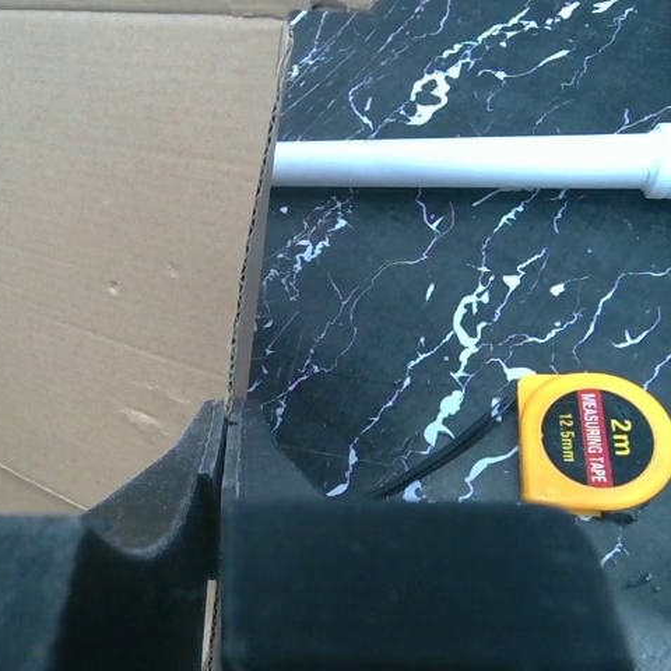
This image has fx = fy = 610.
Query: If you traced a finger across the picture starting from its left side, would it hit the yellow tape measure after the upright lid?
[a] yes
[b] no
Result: a
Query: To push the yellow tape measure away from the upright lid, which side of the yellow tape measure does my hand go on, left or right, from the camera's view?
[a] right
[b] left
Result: b
